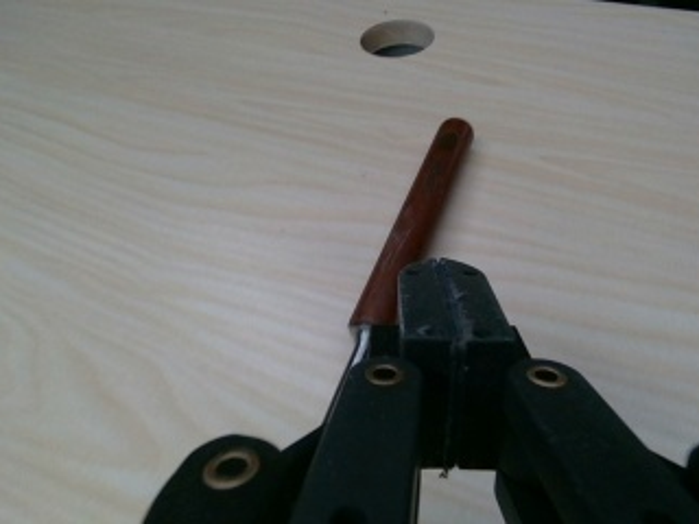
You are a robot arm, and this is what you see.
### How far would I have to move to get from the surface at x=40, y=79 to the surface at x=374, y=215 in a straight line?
~27.4 centimeters.

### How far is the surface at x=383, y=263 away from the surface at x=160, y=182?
~13.7 centimeters.

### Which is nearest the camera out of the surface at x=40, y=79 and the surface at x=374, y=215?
The surface at x=374, y=215.

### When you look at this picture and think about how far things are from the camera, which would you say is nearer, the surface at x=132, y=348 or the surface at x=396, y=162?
The surface at x=132, y=348.

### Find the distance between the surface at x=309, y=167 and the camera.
~25.1 centimeters.

